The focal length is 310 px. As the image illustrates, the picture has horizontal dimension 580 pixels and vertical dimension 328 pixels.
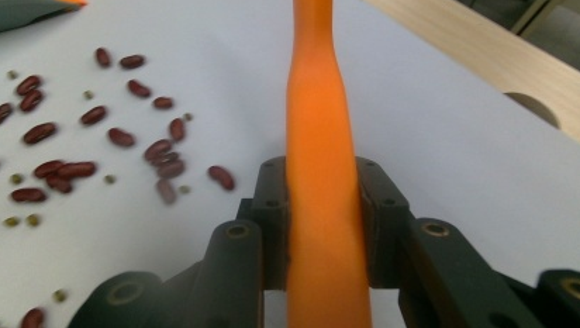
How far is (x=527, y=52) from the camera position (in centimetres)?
26.4

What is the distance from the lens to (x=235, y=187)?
0.163m

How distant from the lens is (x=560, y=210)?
17.0cm

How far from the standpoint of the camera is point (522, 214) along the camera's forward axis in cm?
16.7

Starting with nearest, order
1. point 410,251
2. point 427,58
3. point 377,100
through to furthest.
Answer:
point 410,251
point 377,100
point 427,58

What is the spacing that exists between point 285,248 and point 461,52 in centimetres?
25.7

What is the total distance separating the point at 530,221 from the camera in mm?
165

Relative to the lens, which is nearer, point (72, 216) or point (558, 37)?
point (72, 216)

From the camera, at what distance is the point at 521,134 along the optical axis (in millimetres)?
194

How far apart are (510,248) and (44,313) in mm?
222

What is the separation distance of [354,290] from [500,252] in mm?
127

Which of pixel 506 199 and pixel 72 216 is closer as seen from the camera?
pixel 72 216

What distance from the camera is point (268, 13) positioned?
0.762 ft

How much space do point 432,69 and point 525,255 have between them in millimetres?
130

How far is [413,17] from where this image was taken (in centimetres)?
27.2

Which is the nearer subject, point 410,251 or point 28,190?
point 410,251

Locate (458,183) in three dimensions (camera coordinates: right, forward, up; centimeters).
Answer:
(9.6, 17.4, -1.1)

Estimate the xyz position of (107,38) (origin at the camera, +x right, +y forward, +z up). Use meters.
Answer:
(-0.125, 0.208, 0.086)

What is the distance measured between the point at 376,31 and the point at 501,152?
12.2 cm

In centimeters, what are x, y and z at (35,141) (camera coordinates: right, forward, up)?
(-13.9, 16.6, 1.2)

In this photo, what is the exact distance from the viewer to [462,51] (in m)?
0.256

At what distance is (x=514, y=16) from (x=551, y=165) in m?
1.413

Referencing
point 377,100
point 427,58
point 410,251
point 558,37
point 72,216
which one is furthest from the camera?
point 558,37
